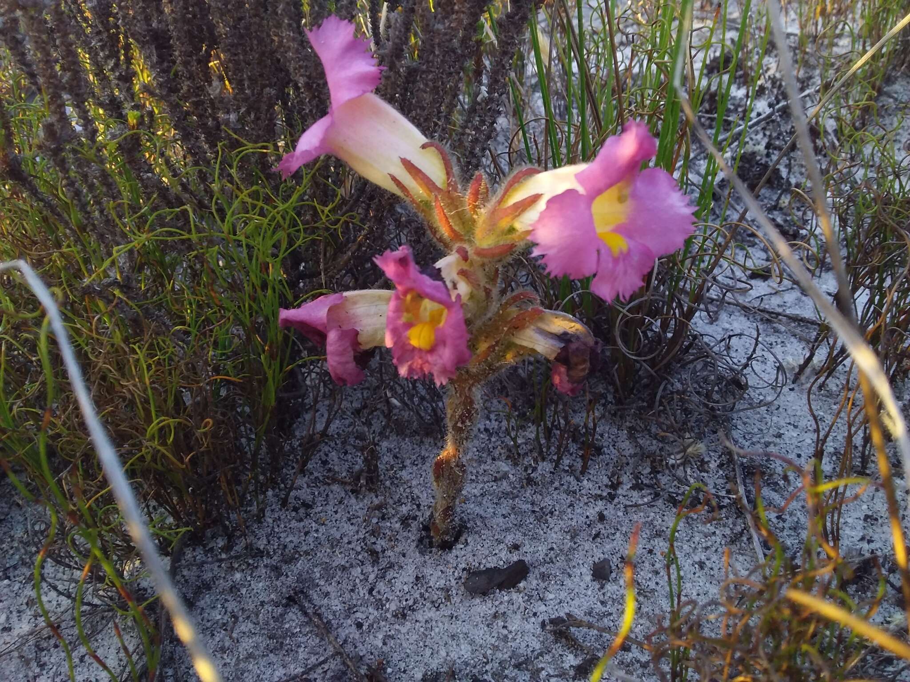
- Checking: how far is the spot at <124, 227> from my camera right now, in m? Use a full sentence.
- Looking through the camera, the spot at <124, 227> is about 0.222 metres away.
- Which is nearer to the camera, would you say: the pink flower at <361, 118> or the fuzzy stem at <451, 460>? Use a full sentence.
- Comparing the pink flower at <361, 118> and the fuzzy stem at <451, 460>, the smaller distance from the camera belongs to the pink flower.
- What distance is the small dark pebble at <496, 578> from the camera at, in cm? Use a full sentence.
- The estimated depth of the small dark pebble at <496, 578> from the camera is 22.8 centimetres.
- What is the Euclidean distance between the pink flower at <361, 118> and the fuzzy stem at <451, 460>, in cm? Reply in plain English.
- Straight-line distance, the pink flower at <361, 118> to the fuzzy stem at <451, 460>: 7.9 centimetres.
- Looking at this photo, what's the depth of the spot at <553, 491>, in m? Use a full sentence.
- From the lens, the spot at <553, 491> is about 0.250 metres away.
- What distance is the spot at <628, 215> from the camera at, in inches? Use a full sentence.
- The depth of the spot at <628, 215> is 6.5 inches.
